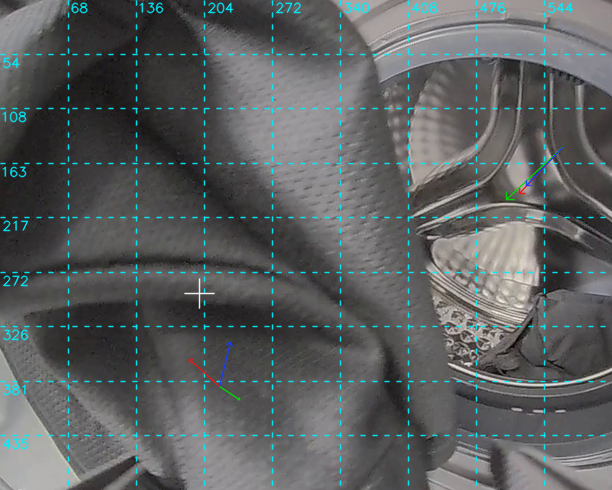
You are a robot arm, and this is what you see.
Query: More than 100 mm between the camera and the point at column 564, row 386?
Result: yes
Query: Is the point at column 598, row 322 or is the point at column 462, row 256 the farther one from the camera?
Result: the point at column 462, row 256
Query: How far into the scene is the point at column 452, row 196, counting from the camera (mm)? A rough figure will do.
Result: 503 mm
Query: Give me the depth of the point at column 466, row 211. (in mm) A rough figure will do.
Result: 501 mm
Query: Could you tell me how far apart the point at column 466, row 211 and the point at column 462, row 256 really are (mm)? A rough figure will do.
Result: 80 mm
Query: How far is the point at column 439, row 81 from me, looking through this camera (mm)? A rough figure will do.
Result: 441 mm
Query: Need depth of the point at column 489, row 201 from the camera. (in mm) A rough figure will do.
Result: 469 mm
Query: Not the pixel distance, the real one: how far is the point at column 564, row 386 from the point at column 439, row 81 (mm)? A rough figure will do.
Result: 385 mm
